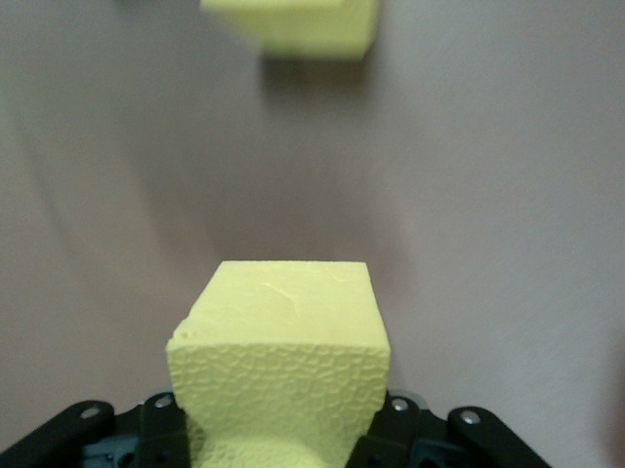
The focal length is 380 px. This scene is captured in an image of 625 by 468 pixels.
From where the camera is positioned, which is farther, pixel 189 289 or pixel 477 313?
pixel 189 289

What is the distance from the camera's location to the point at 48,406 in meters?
0.28

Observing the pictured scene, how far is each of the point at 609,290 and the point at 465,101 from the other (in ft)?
0.38

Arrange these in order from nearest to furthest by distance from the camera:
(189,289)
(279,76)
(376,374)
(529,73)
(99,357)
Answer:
1. (376,374)
2. (529,73)
3. (279,76)
4. (189,289)
5. (99,357)

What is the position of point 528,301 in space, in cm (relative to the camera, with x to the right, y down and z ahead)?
(10.7, 3.2, 18.9)

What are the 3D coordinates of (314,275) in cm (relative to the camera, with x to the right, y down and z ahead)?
(0.0, 1.4, 14.0)

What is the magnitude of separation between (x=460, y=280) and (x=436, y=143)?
72mm

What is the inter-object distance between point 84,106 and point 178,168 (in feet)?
0.26

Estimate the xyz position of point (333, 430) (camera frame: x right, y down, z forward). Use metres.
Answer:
(0.005, 0.054, 0.106)

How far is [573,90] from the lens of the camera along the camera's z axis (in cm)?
17.5

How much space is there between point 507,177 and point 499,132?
23 mm

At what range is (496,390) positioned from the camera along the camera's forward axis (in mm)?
198

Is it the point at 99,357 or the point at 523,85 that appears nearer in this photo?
the point at 523,85

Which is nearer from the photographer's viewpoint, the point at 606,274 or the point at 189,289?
the point at 606,274

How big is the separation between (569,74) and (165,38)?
21.8 centimetres

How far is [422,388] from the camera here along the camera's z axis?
20.7cm

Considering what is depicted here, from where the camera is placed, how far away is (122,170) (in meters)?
0.24

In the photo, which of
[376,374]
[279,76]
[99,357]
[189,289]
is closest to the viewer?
[376,374]

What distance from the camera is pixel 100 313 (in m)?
0.26

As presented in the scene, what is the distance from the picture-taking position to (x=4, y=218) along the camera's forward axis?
10.61 inches

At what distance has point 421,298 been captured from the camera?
0.665ft

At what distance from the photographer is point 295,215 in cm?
21.5
